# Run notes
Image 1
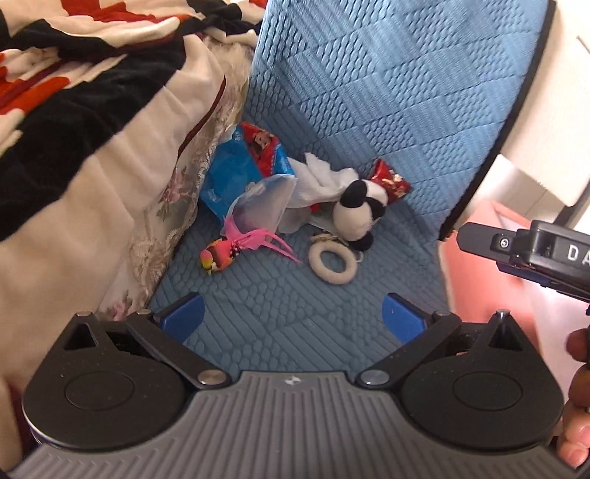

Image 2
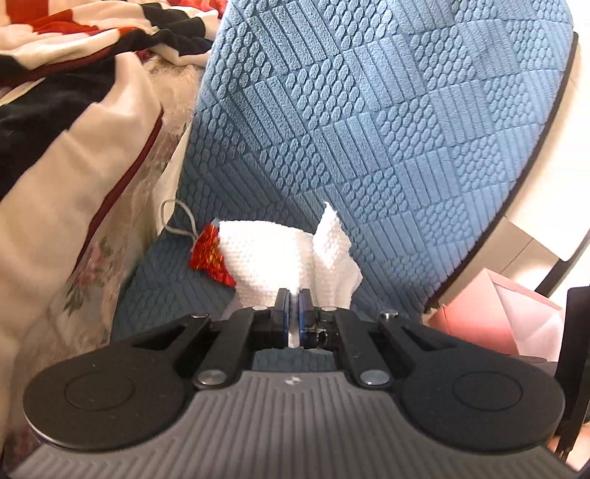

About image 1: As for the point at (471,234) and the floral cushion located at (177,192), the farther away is the floral cushion located at (177,192).
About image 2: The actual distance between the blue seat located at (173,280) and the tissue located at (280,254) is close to 16.4 cm.
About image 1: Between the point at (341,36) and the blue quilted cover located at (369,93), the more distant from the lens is the blue quilted cover located at (369,93).
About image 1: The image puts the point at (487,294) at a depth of 29.8 cm.
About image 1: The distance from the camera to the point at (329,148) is 39.5 cm.
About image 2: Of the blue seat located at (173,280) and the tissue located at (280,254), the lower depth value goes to the tissue.
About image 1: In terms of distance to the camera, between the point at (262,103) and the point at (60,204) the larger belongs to the point at (262,103).
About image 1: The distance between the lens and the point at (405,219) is 43.8 cm.
